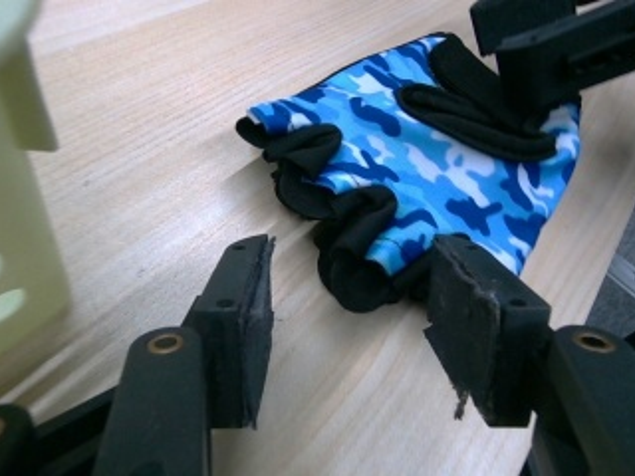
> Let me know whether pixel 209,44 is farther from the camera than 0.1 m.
Yes
